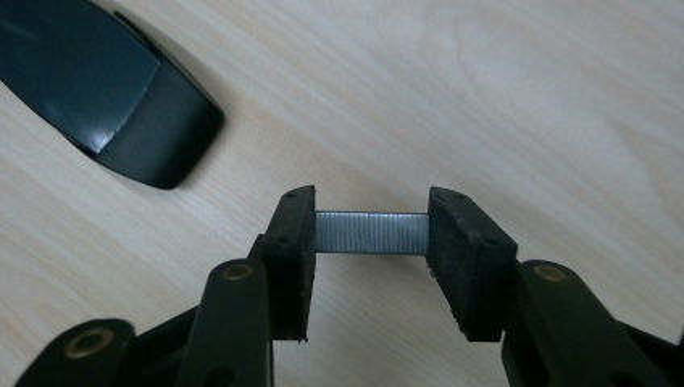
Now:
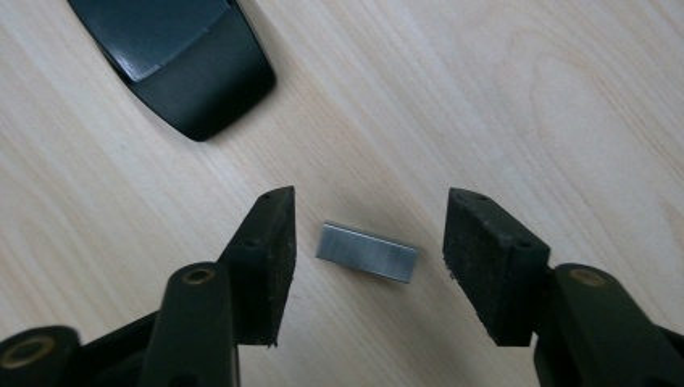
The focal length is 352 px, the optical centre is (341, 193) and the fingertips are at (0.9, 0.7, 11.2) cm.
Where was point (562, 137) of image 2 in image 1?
[499, 89]
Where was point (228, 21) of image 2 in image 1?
[163, 76]
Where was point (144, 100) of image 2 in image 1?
[110, 166]
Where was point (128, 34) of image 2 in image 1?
[80, 113]
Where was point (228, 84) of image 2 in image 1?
[180, 131]
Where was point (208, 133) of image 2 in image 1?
[177, 178]
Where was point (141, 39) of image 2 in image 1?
[92, 114]
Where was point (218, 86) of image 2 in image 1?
[172, 135]
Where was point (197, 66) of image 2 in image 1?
[148, 124]
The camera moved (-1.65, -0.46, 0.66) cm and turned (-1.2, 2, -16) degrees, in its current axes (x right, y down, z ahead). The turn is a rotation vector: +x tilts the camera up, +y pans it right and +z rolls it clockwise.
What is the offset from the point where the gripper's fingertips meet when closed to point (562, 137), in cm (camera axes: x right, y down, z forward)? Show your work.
In image 1: (499, 89)
Lens distortion: small
Without the rotation = (499, 89) rotated by (1.2, -2, 16) degrees = (508, 128)
Shift in x = 508 - 562 = -54 px
Pixels from centre = 508 - 341 = 167 px
Depth = (focal length × move right - pixels from centre × move ahead) / shift = (352 × (-1.65) - 167 × 0.66) / (-54) = (-580.8 - 110.22) / (-54) = -691.02 / (-54) = 12.8 cm
Right of the camera = (x - centre x) × depth / focal length = (562 - 341) × 12.8 / 352 = 8.0 cm
Down from the camera = (y - centre y) × depth / focal length = (137 - 193) × 12.8 / 352 = -2.0 cm
From the fingertips = (right, down, depth) - fingertips = (8.0, -2.0, 12.8) - (0.9, 0.7, 11.2) = (7.1, -2.7, 1.6) cm
Between the fingers? no
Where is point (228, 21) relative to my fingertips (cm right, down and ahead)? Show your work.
In image 1: (163, 76)
Lens distortion: small
Without the rotation = (163, 76) rotated by (1.2, -2, 16) degrees = (187, 18)
Shift in x = 187 - 228 = -41 px
Pixels from centre = 187 - 341 = -154 px
Depth = (focal length × move right - pixels from centre × move ahead) / shift = (352 × (-1.65) - (-154) × 0.66) / (-41) = (-580.8 - (-101.64)) / (-41) = -479.16 / (-41) = 11.7 cm
Right of the camera = (x - centre x) × depth / focal length = (228 - 341) × 11.7 / 352 = -3.8 cm
Down from the camera = (y - centre y) × depth / focal length = (21 - 193) × 11.7 / 352 = -5.7 cm
From the fingertips = (right, down, depth) - fingertips = (-3.8, -5.7, 11.7) - (0.9, 0.7, 11.2) = (-4.7, -6.4, 0.5) cm
Between the fingers? no
